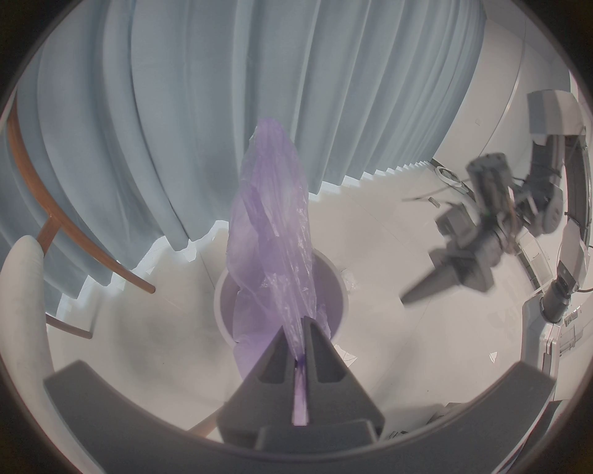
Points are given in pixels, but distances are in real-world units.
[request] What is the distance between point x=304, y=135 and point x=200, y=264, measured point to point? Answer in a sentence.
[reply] They're about 0.593 meters apart.
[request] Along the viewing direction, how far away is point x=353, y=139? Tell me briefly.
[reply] About 0.625 meters.
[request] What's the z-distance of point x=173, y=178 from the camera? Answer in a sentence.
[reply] I'd estimate 0.320 meters.
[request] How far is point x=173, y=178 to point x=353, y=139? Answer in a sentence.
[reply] That's roughly 0.702 meters.
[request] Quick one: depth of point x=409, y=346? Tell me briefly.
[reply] Estimated at 0.418 meters.
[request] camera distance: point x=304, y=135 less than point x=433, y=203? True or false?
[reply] True.
